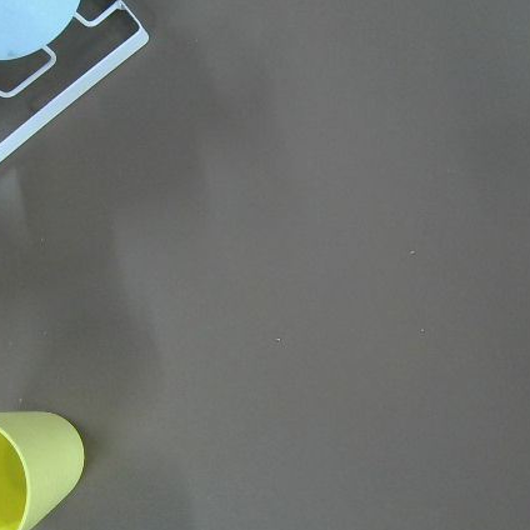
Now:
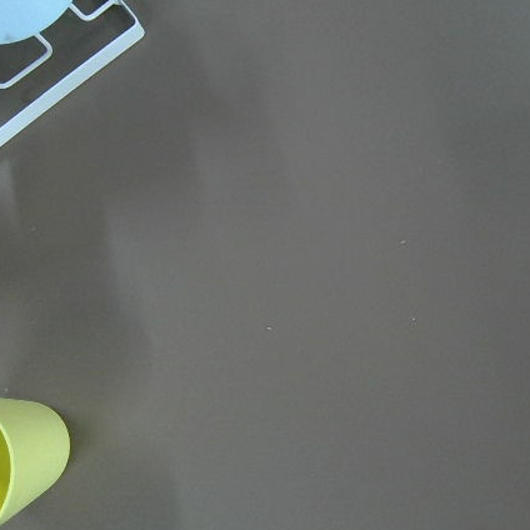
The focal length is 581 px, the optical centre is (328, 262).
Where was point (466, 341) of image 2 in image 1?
[476, 352]
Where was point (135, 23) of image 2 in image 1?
[139, 28]
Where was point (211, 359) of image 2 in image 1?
[221, 369]
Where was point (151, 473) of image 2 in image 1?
[164, 481]
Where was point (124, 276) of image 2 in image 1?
[133, 287]
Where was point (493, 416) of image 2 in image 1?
[501, 427]
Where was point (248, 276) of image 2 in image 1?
[257, 287]
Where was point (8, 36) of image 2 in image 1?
[10, 53]
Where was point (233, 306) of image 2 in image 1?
[242, 317]
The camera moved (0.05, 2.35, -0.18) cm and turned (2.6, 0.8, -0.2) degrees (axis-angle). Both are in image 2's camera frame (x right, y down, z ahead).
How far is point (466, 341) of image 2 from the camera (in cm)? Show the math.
In image 1: (476, 352)
Lens distortion: small
With the camera's turn undone = (476, 352) rotated by (-2.6, -0.8, 0.2) degrees = (468, 379)
Parallax in y = 379 - 341 = 38 px
Pixels from centre = 379 - 262 = 117 px
Depth = (focal length * move down - pixels from centre * move ahead) / parallax = (581 * 2.35 - 117 * (-0.18)) / 38 = (1365.35 - (-21.06)) / 38 = 1386.41 / 38 = 36.5 cm
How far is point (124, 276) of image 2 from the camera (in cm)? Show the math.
In image 1: (133, 287)
Lens distortion: small
With the camera's turn undone = (133, 287) rotated by (-2.6, -0.8, 0.2) degrees = (123, 313)
Parallax in y = 313 - 276 = 37 px
Pixels from centre = 313 - 262 = 51 px
Depth = (focal length * move down - pixels from centre * move ahead) / parallax = (581 * 2.35 - 51 * (-0.18)) / 37 = (1365.35 - (-9.18)) / 37 = 1374.53 / 37 = 37.1 cm
